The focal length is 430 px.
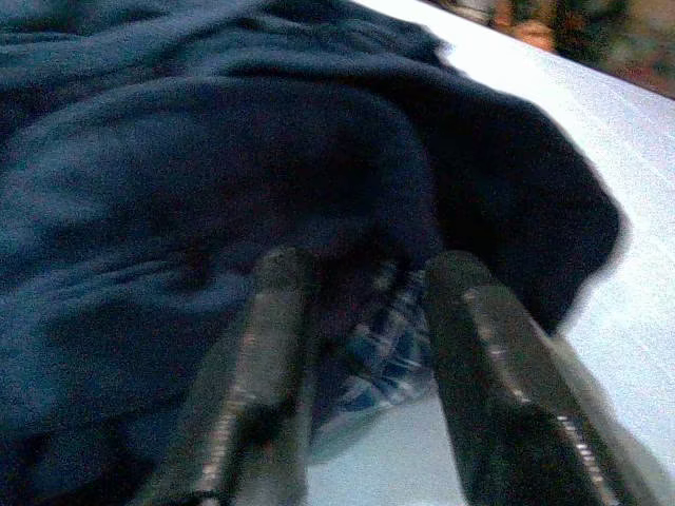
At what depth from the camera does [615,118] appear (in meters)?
0.518

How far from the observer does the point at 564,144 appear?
134 millimetres

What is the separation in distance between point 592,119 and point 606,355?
357mm

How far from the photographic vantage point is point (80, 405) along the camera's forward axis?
9.4cm

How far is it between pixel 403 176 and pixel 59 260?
3.61 inches

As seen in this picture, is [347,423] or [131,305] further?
[347,423]

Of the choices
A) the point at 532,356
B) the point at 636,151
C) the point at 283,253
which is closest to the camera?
the point at 532,356

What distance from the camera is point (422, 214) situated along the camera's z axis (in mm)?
128

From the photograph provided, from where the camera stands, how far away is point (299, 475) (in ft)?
0.217

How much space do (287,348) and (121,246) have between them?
2.40 inches

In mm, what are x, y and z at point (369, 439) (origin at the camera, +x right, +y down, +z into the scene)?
(12, 73, 164)

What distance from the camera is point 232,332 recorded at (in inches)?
2.65

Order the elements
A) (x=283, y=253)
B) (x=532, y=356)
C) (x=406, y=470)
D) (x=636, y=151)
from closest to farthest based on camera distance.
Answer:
(x=532, y=356)
(x=283, y=253)
(x=406, y=470)
(x=636, y=151)

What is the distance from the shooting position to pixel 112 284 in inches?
3.77

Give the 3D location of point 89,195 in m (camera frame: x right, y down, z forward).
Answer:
(-0.059, -0.012, 0.102)

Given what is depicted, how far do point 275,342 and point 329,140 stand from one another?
7.6cm

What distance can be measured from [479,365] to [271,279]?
38mm

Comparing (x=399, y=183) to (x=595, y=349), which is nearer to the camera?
(x=399, y=183)

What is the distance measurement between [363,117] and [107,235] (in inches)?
2.92

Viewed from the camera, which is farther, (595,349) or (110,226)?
(595,349)

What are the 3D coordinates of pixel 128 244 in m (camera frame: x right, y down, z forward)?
(-0.050, -0.001, 0.103)

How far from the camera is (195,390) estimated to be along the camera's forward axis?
61 millimetres

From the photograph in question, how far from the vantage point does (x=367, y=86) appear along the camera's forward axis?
124 mm
